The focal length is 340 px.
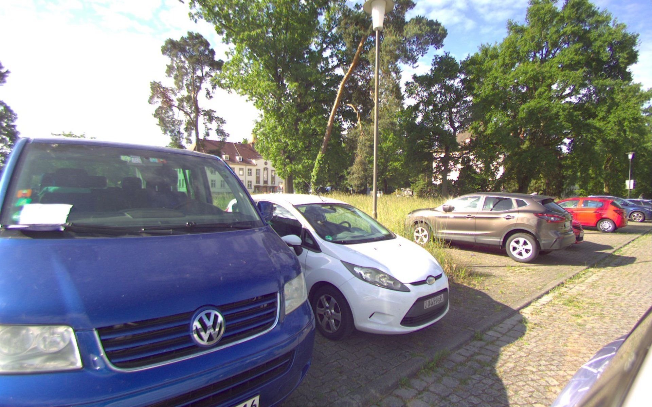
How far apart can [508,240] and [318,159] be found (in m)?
25.2

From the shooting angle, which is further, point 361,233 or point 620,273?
point 620,273

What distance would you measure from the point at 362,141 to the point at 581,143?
28932mm

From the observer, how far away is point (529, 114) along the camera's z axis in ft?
134

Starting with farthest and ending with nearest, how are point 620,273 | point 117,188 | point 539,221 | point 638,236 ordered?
point 638,236
point 539,221
point 620,273
point 117,188

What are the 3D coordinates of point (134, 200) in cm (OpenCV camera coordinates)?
(-191, 1, 344)

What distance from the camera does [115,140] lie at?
2.63m

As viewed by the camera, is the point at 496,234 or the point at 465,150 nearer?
the point at 496,234

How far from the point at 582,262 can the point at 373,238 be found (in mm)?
6640

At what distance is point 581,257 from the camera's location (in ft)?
27.2

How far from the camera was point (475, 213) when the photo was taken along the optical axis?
864cm

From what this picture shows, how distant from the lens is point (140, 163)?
8.38 ft

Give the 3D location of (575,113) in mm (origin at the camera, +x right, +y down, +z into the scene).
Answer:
(29535, -9661, 39246)

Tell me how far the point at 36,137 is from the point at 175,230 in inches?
50.4

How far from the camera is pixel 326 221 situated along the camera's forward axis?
18.6 ft

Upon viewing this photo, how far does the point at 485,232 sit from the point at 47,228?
8.75 m

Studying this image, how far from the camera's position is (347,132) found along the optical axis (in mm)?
31766

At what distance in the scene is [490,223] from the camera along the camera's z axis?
8.38m

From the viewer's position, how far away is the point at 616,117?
36.7m

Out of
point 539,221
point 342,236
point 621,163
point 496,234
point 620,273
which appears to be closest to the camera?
point 342,236

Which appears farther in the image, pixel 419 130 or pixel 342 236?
pixel 419 130

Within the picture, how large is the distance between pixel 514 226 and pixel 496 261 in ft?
3.17

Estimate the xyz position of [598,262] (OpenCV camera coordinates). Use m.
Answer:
(6.57, 1.44, 7.99)
